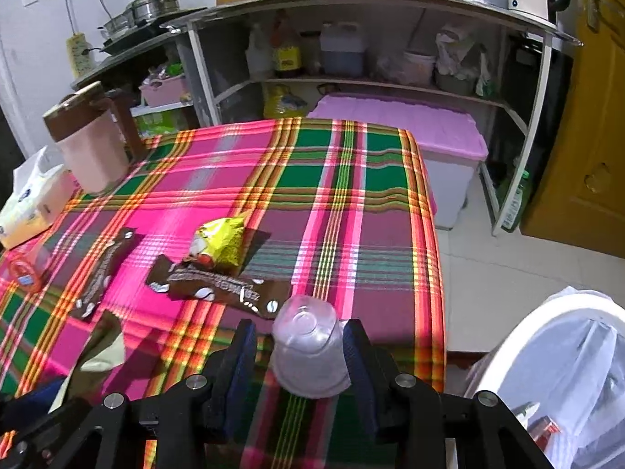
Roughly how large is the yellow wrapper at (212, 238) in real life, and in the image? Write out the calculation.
Actual size ≈ 3.2 cm
Edges: (195, 232), (243, 249)
Apparent size = √((243 − 195)² + (249 − 232)²) = 51 px
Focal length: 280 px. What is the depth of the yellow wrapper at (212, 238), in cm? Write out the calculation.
Distance = focal length × actual size / apparent size = 280 × 3.2 / 51 = 17.6 cm
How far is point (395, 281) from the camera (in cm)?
16.3
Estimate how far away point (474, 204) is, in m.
0.92
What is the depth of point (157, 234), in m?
0.22
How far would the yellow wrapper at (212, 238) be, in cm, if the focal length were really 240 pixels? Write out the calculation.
Distance = focal length × actual size / apparent size = 240 × 3.2 / 51 = 15.1 cm
